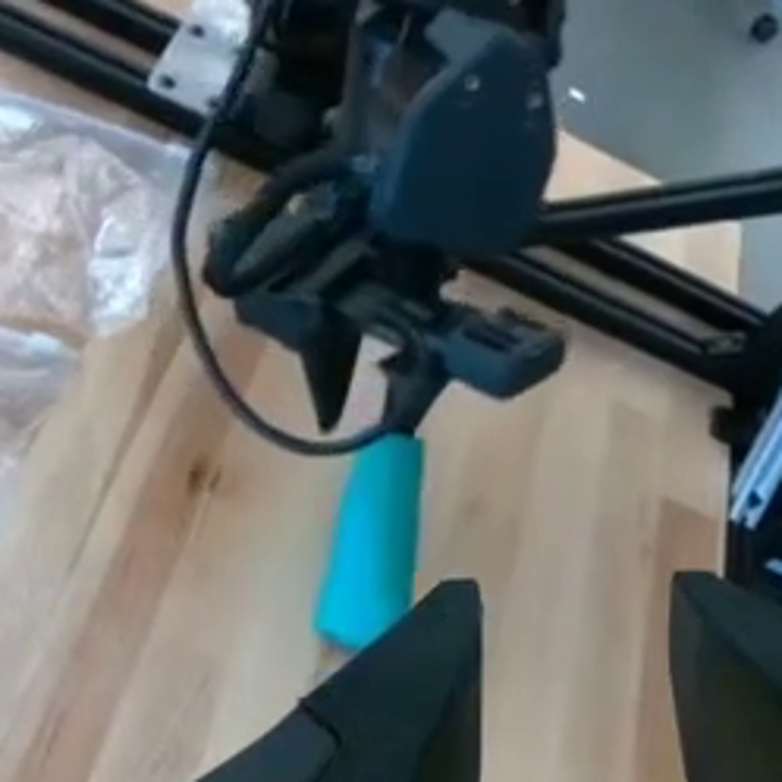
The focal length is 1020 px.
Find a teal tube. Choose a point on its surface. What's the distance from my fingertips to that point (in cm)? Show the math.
Where the fingertips would meet: at (565, 619), depth: about 11.0 cm
Teal tube: at (372, 570), depth: about 50.4 cm
Ahead = object depth - fingertip depth = 50.4 - 11.0 = 39.4 cm
Right of the fingertips: about -5.9 cm
Down from the fingertips: about 4.4 cm
Straight-line distance = sqrt(ahead^2 + right^2 + down^2) = sqrt(39.4^2 + (-5.9)^2 + 4.4^2) = 40.1 cm
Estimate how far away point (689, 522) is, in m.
0.654
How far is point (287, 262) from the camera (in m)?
0.399
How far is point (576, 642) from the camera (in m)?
0.575
